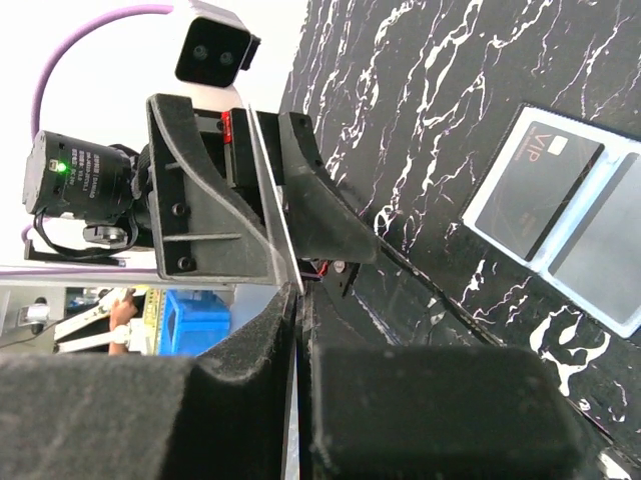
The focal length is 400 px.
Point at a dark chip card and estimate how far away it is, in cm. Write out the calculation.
Location: (551, 164)
Opposite edges: (499, 242), (568, 133)
Apparent size = √((568 − 499)² + (242 − 133)²) = 129 px
Physical size ≈ 8.3 cm
Depth = focal length × physical size / apparent size = 400 × 8.3 / 129 = 25.7 cm
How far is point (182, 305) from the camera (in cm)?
80.2
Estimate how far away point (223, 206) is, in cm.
19.4
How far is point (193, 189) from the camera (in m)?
0.21
